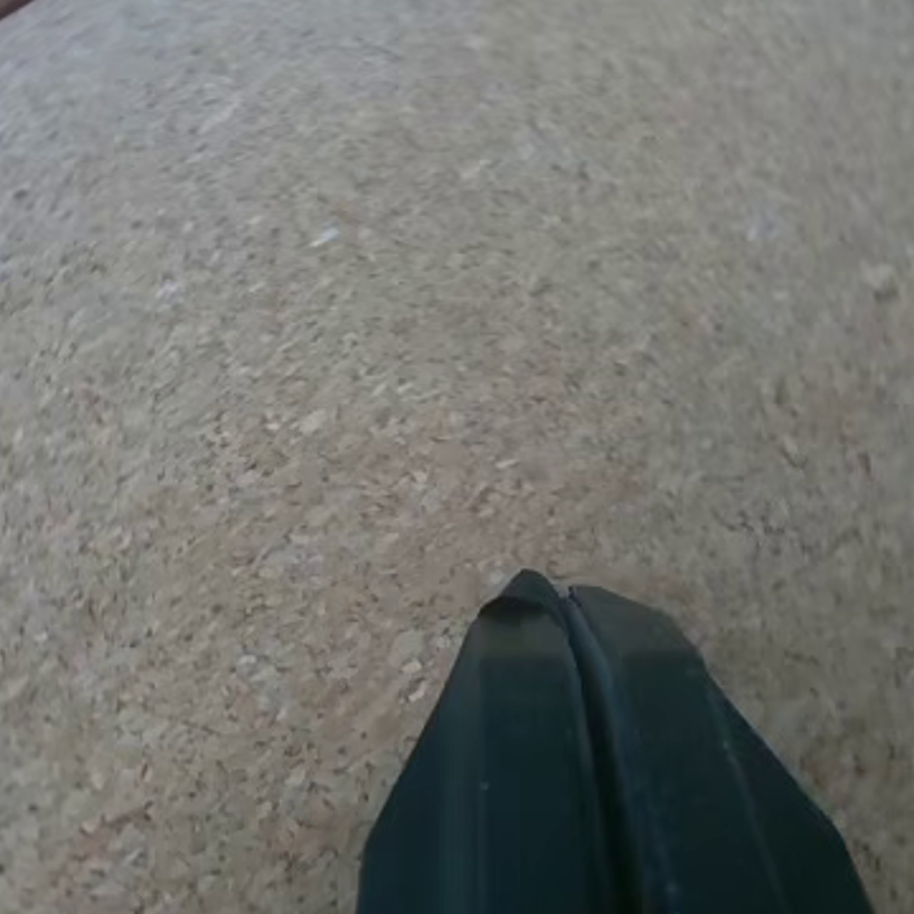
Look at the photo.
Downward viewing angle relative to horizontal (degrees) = 51 deg
